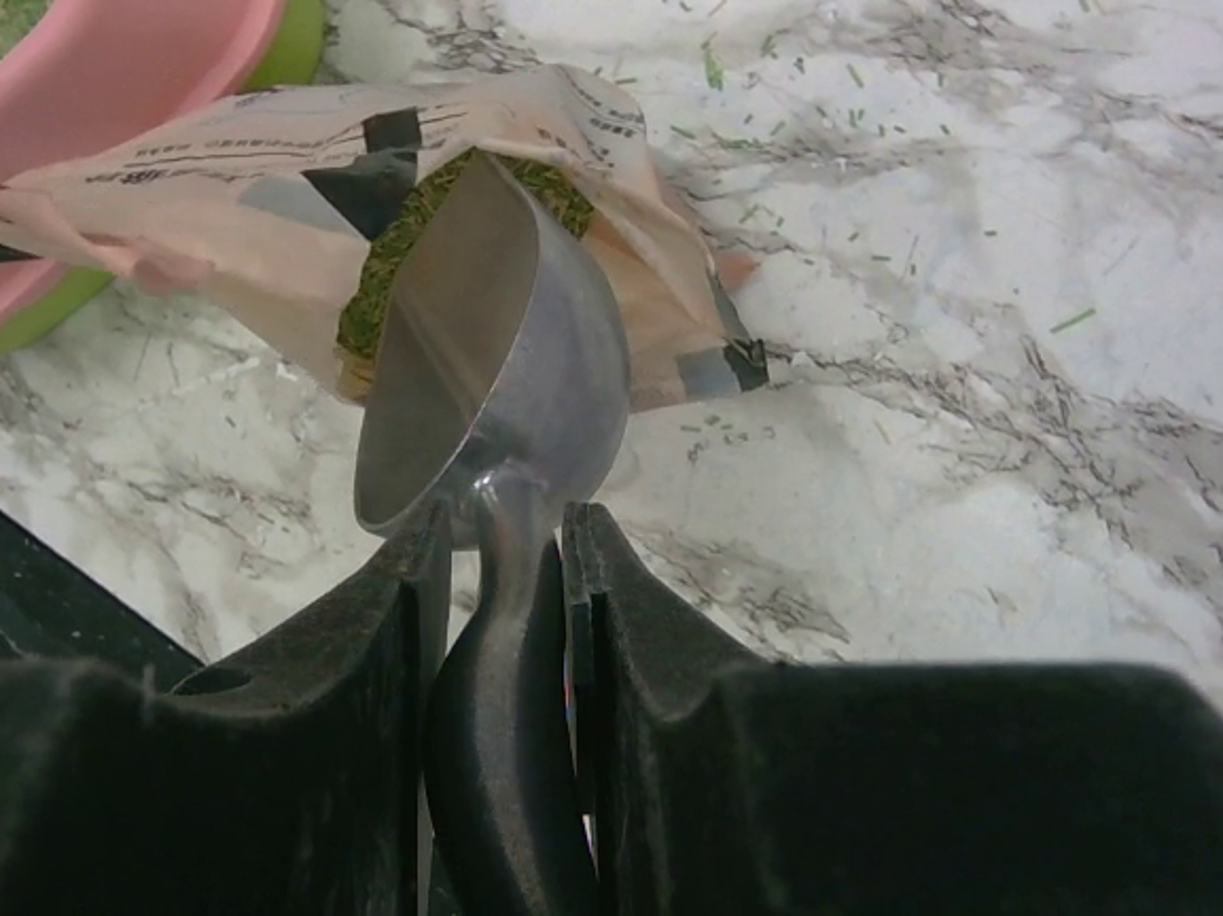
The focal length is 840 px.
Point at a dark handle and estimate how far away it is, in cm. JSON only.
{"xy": [499, 755], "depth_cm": 9.6}
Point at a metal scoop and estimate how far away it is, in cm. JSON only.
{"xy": [499, 395], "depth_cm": 15.7}
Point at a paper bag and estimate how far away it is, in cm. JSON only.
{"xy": [255, 200], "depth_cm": 19.7}
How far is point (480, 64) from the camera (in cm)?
43.0
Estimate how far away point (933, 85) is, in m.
0.37
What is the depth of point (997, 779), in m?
0.03
